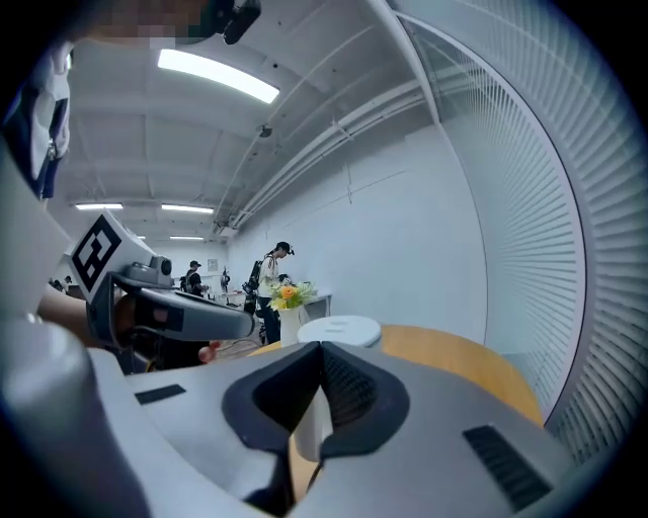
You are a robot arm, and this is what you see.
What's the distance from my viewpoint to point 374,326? Around 20.1 centimeters
